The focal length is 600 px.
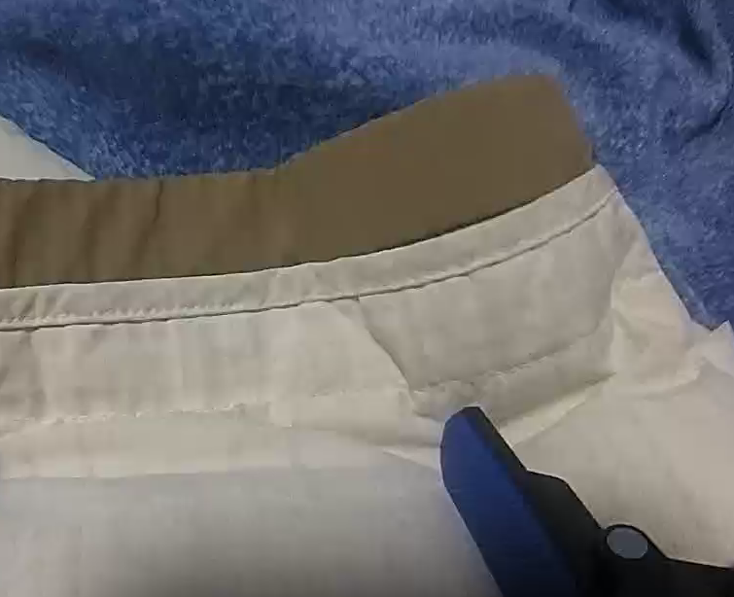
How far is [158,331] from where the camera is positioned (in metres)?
0.10

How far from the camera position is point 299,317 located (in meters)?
0.11

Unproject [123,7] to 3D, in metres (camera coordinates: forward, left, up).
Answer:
(0.167, 0.075, 0.096)

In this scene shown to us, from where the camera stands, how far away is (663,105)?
0.21 m

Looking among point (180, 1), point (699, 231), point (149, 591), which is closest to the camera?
point (149, 591)

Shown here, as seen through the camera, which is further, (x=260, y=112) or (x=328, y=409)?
(x=260, y=112)

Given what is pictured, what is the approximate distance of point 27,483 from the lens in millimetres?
90

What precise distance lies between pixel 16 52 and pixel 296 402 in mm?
180

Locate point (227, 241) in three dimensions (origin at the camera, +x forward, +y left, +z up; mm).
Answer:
(109, 26, 11)

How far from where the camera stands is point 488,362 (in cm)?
11.5

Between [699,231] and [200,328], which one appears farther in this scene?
[699,231]

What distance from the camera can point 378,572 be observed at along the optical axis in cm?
9.2

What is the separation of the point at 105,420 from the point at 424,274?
64 millimetres

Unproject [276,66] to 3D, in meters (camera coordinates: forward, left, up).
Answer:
(0.157, 0.023, 0.065)

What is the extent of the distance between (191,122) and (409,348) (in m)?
0.11

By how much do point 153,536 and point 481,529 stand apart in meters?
0.06

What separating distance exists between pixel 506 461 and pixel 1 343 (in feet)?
0.29

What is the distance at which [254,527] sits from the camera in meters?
0.09

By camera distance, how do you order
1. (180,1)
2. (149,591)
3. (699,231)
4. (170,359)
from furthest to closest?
(699,231) > (180,1) > (170,359) > (149,591)

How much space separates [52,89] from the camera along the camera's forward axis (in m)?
0.18

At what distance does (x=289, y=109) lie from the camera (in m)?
0.16
